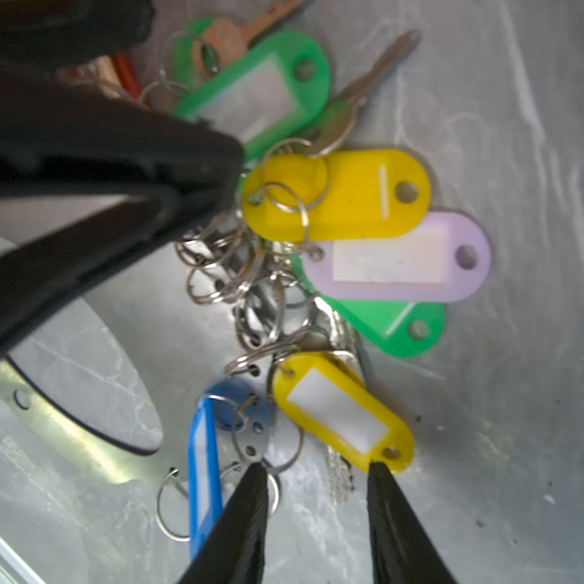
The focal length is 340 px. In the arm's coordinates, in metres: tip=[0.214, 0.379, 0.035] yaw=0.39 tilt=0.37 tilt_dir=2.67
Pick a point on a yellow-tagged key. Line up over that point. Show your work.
Yellow-tagged key: at (319, 395)
Going straight down, the gripper lands at: (324, 446)
Gap right in the picture ≈ -0.001 m
Gap up in the picture ≈ 0.017 m
Picture right, in the arm's axes = (cos(yaw), sin(yaw)) = (cos(0.39), sin(0.39)) = (0.925, 0.380)
Picture up, in the arm's axes = (-sin(yaw), cos(yaw)) = (-0.380, 0.925)
Move = gap right × picture right + gap up × picture up = -0.001 × (0.925, 0.380) + 0.017 × (-0.380, 0.925) = (-0.007, 0.015) m
Goal = tip + move = (0.214, 0.379) + (-0.007, 0.015) = (0.207, 0.394) m
Distance to move = √((-0.007)² + 0.015²) = 0.017 m
Lined up before moving (within 0.02 m)? 0.017 < 0.02, so yes
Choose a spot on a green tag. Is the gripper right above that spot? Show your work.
Green tag: at (266, 97)
Going straight down, the gripper lands at: (324, 446)
Gap right in the picture ≈ -0.015 m
Gap up in the picture ≈ 0.097 m
Picture right, in the arm's axes = (cos(yaw), sin(yaw)) = (cos(0.39), sin(0.39)) = (0.925, 0.380)
Picture up, in the arm's axes = (-sin(yaw), cos(yaw)) = (-0.380, 0.925)
Move = gap right × picture right + gap up × picture up = -0.015 × (0.925, 0.380) + 0.097 × (-0.380, 0.925) = (-0.051, 0.084) m
Goal = tip + move = (0.214, 0.379) + (-0.051, 0.084) = (0.163, 0.463) m
Distance to move = √((-0.051)² + 0.084²) = 0.098 m
Lined up (within 0.02 m)? 0.098 ≥ 0.02, so no
